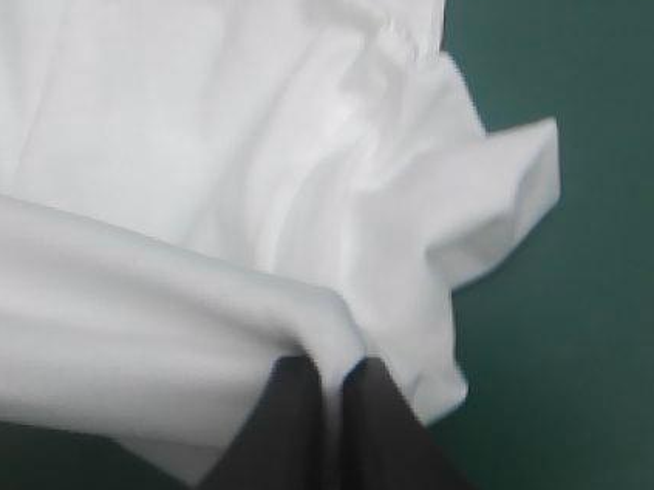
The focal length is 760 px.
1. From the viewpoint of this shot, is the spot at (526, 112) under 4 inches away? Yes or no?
no
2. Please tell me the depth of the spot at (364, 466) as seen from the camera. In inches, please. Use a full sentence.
The distance from the camera to the spot at (364, 466) is 3.5 inches.
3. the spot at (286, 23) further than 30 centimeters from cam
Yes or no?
no
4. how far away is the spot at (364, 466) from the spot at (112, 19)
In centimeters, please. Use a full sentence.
The spot at (112, 19) and the spot at (364, 466) are 20.8 centimeters apart.
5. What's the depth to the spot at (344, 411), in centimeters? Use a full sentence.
The spot at (344, 411) appears at a camera distance of 10.5 centimeters.
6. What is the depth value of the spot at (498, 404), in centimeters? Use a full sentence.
The distance from the camera to the spot at (498, 404) is 23.6 centimeters.
